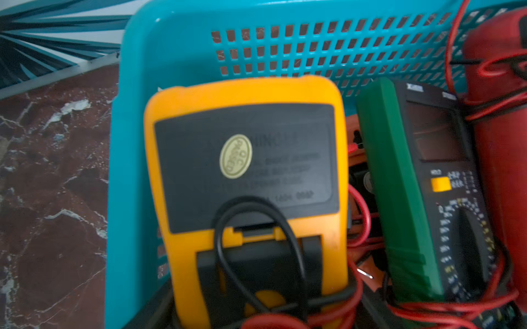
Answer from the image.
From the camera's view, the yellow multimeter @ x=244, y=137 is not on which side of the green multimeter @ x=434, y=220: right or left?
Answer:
right
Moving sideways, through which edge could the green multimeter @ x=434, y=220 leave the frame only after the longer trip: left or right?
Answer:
left
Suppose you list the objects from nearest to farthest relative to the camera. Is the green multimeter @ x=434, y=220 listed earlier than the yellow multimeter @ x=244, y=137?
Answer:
no
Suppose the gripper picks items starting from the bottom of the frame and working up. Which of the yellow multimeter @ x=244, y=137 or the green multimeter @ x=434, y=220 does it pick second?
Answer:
the yellow multimeter
